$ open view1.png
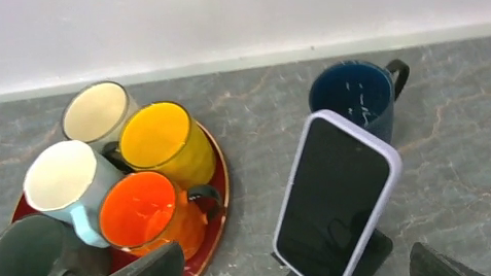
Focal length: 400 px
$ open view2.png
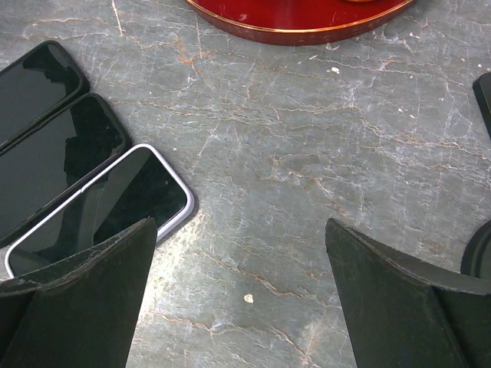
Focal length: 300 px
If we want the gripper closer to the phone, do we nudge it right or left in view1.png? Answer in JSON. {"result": "right"}
